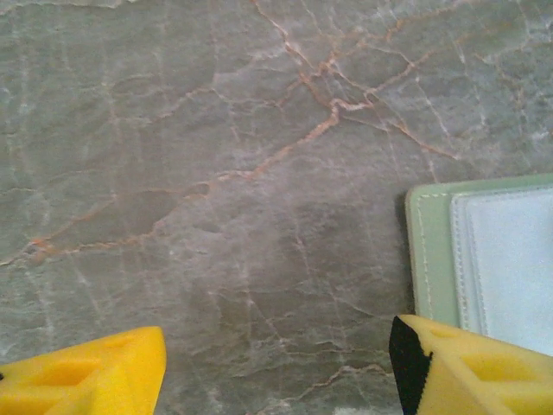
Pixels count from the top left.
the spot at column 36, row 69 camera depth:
13.7 cm
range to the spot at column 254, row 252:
12.1 cm
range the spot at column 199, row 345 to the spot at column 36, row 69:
12.7 cm
